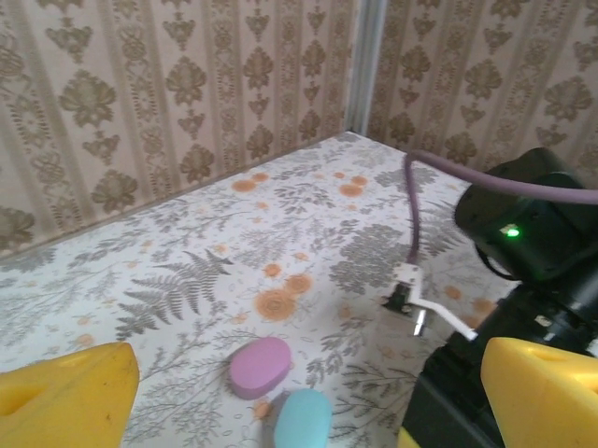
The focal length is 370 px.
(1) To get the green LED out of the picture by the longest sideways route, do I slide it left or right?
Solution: Left.
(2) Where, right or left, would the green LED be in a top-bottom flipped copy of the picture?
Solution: Right.
